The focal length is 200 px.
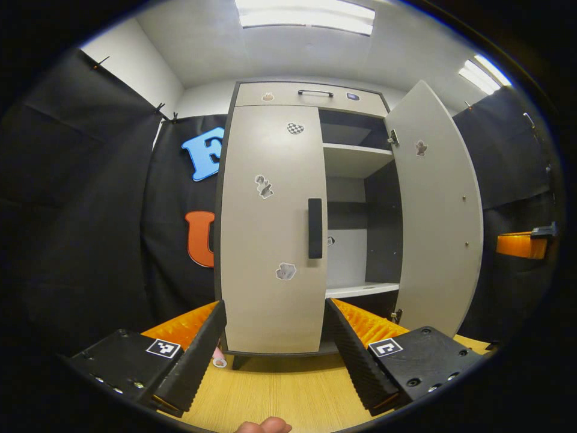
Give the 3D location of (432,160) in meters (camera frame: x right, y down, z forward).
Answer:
(0.335, -0.146, 0.336)

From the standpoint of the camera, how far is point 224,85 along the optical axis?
141.2 centimetres

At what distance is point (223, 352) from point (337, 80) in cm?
235.4

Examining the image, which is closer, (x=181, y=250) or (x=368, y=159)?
(x=368, y=159)

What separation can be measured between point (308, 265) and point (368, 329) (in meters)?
0.35

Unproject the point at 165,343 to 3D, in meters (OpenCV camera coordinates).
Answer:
(-0.060, 0.072, 0.061)

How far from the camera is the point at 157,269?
0.80m

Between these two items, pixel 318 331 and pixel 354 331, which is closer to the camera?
pixel 354 331

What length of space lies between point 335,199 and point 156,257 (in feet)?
3.02

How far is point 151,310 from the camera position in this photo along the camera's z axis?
2.372 ft

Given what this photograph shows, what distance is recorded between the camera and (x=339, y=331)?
0.336ft

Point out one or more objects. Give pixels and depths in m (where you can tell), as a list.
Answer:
- bench (282, 393)
- shoe cabinet (311, 96): 0.493 m

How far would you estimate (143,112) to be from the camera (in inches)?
25.10

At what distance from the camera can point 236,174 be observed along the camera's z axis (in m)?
0.45

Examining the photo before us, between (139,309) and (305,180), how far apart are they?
1.00 m

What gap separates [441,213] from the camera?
1.078 feet

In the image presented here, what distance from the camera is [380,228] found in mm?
635
